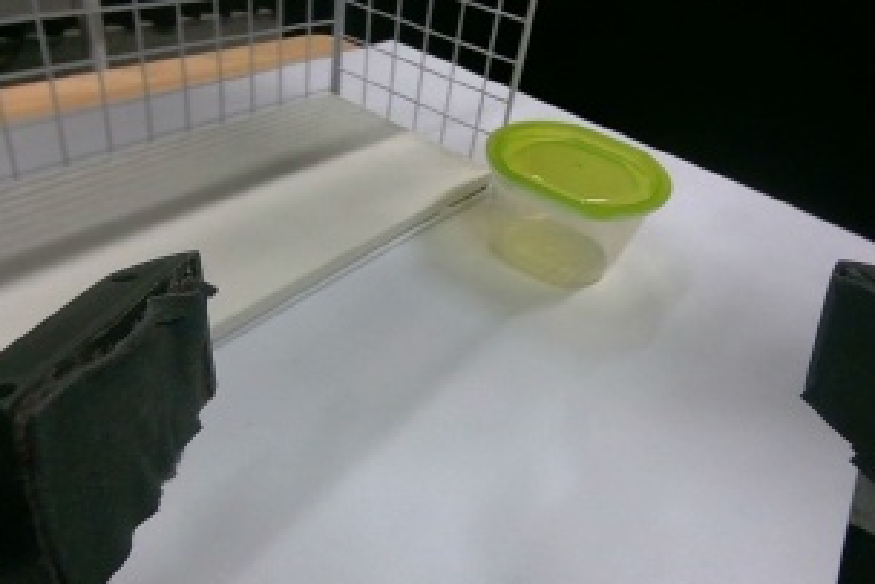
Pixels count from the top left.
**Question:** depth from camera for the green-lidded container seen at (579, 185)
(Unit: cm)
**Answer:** The depth is 33.8 centimeters.

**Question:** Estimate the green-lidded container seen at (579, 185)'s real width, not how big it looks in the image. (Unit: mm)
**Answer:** Maybe 80 millimeters.

